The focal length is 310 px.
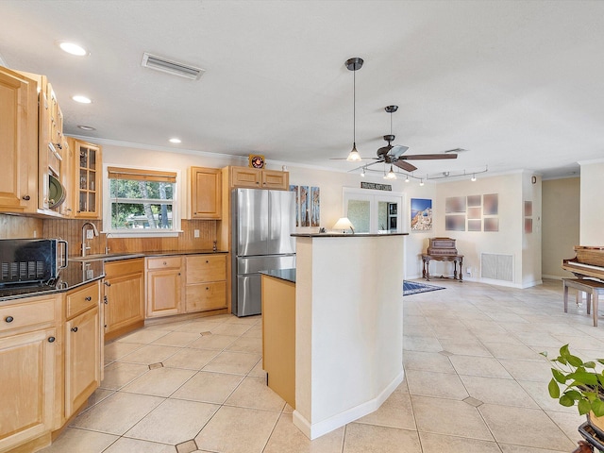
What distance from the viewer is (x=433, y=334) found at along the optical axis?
3.60 meters

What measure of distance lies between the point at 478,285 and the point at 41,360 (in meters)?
7.19

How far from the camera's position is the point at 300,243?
192cm

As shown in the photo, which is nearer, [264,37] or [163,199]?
[264,37]

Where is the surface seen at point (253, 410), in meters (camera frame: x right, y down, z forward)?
(-0.34, 1.28, 2.14)

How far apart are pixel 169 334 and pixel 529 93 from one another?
14.7 feet

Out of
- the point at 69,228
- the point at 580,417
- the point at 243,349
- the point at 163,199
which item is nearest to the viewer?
the point at 580,417

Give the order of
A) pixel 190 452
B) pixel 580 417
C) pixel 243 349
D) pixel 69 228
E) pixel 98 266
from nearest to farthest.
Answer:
1. pixel 190 452
2. pixel 580 417
3. pixel 98 266
4. pixel 243 349
5. pixel 69 228

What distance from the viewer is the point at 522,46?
6.57ft

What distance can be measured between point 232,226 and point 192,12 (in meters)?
2.98

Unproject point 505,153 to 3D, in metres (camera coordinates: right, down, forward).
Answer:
(3.25, -1.17, 4.89)

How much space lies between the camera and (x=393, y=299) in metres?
2.39

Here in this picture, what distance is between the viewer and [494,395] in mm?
2303

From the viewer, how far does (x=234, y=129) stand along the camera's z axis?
376cm

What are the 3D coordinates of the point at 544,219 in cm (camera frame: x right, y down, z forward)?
(580, -17, 733)

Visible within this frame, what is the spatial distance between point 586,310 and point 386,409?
169 inches

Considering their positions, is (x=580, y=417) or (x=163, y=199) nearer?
(x=580, y=417)

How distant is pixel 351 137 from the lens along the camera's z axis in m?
4.07

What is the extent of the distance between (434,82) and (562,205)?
22.0 feet

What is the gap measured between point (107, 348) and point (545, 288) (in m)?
7.64

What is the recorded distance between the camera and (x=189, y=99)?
288 cm

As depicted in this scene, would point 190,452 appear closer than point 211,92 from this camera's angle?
Yes

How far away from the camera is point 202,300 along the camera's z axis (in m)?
4.32
